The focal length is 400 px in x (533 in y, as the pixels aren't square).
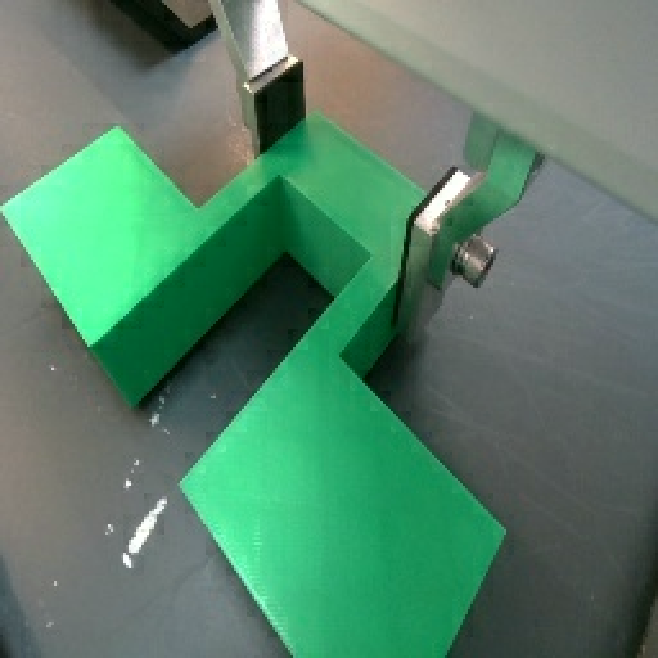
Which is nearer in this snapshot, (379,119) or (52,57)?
(379,119)

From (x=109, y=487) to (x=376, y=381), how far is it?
90mm

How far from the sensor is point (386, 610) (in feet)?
0.304

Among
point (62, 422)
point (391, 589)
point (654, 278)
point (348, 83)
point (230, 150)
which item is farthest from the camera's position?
point (348, 83)

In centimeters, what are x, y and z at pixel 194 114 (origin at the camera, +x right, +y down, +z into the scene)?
(-6.5, -8.2, 20.4)

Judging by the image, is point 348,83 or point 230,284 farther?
point 348,83

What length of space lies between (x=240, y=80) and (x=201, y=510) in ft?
0.376

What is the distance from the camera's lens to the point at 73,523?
0.120 m

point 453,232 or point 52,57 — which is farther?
point 52,57

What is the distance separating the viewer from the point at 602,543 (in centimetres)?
11.6

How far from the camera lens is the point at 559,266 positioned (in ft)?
0.526

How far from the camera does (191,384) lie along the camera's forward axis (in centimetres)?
14.0

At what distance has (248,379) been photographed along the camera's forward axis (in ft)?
0.460

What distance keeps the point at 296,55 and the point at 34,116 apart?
0.140m

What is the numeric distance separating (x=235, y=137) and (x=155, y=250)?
7.8 centimetres

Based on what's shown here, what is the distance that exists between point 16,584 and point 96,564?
0.022m

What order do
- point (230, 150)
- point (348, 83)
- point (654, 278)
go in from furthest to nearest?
point (348, 83)
point (230, 150)
point (654, 278)

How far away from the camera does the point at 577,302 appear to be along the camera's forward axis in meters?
0.153

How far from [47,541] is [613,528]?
168mm

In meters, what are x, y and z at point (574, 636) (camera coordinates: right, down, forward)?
(0.068, 0.062, 0.107)

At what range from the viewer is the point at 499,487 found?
0.405ft

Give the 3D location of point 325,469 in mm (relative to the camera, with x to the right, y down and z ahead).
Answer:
(1, 28, 105)

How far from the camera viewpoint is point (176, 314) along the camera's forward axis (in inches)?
5.69
